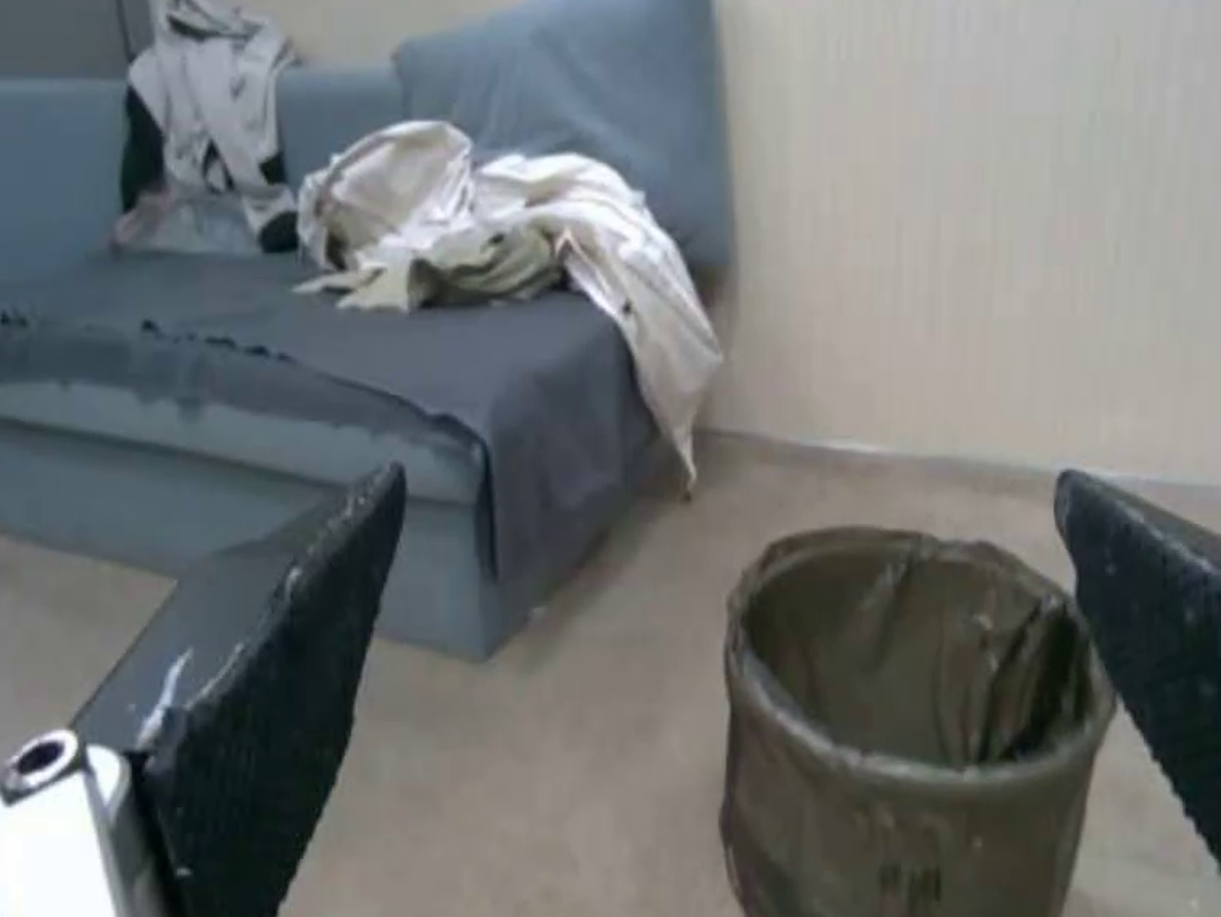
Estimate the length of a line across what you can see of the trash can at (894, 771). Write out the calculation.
Actual size ≈ 21.6 cm
Edges: (727, 766), (1089, 777)
Size in the image = √((1089 − 727)² + (777 − 766)²) = 362 px
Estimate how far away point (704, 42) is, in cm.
137.1
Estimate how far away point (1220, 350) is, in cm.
131.2
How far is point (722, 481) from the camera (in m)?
1.446
